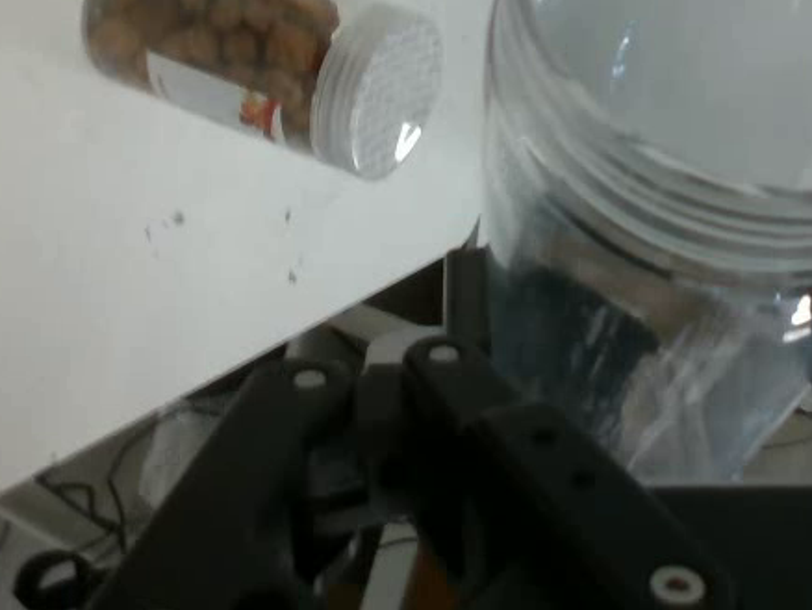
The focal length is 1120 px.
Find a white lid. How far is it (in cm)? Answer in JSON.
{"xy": [384, 62], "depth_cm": 38.9}
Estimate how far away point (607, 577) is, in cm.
9.3
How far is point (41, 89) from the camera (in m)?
0.42
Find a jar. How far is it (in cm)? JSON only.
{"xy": [325, 71], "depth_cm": 38.7}
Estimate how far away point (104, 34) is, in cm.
42.2
